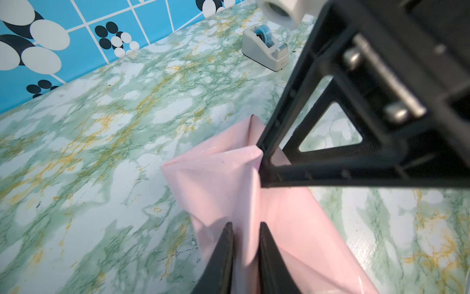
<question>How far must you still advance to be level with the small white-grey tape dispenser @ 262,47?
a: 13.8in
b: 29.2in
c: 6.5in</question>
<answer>a</answer>
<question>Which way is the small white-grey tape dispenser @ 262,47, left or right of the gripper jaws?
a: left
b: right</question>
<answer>b</answer>
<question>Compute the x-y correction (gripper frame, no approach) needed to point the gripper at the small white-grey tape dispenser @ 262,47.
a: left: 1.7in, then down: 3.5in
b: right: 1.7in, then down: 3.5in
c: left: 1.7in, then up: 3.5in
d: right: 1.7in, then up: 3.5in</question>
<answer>d</answer>
